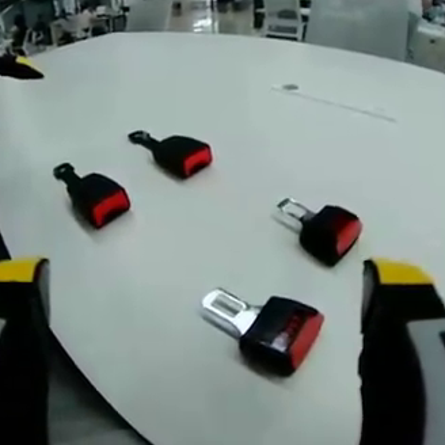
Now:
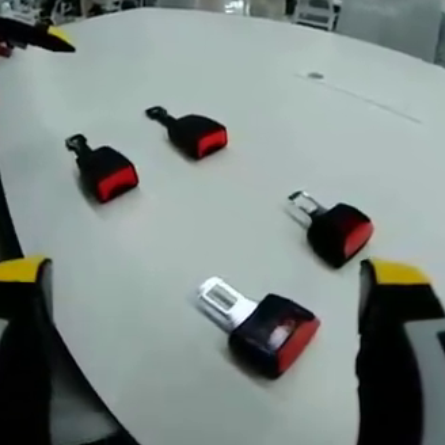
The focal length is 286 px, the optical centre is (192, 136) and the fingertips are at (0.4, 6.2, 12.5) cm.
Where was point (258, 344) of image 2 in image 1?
[270, 345]
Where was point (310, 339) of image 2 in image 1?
[316, 335]
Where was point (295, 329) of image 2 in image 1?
[301, 326]
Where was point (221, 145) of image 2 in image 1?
[206, 163]
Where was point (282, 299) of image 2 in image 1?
[285, 299]
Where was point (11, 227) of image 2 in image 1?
[5, 251]
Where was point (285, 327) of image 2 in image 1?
[292, 325]
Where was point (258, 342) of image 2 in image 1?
[269, 343]
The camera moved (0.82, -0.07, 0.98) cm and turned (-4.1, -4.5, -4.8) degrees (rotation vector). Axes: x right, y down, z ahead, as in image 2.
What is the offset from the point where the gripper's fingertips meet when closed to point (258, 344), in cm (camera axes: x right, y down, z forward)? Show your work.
Same point in image 1: (270, 345)
Lens distortion: too large to triangulate
Depth ≈ 13.3 cm
Right of the camera ≈ 3.9 cm
Down from the camera ≈ 12.3 cm
Offset = (right, down, depth) - fingertips = (3.9, 12.3, 13.3) - (0.4, 6.2, 12.5) = (3.5, 6.1, 0.8) cm
Between the fingers? no
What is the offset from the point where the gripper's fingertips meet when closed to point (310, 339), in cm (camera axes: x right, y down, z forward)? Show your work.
Same point in image 1: (316, 335)
Lens distortion: too large to triangulate
Depth ≈ 13.6 cm
Right of the camera ≈ 7.4 cm
Down from the camera ≈ 12.9 cm
Offset = (right, down, depth) - fingertips = (7.4, 12.9, 13.6) - (0.4, 6.2, 12.5) = (7.0, 6.7, 1.1) cm
Between the fingers? no
